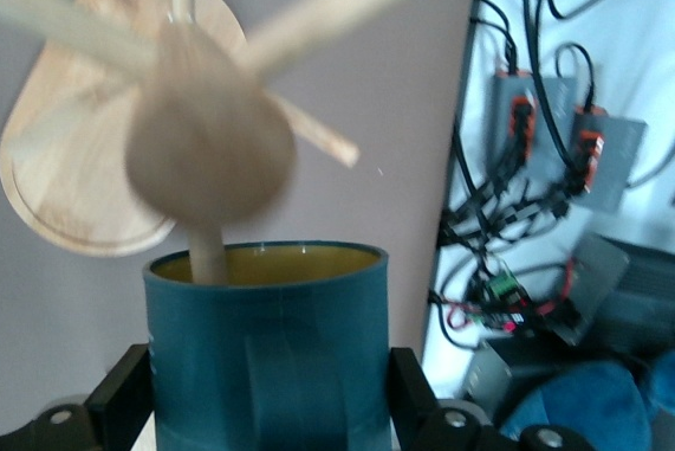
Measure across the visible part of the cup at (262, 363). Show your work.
True span: about 6.6 cm
Endpoints: (152, 366), (387, 361)
Span in pixels = sqrt((387 - 152)^2 + (366 - 361)^2) = 235 px
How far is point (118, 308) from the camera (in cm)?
39.7
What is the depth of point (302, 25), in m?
0.094
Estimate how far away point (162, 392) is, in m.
0.121
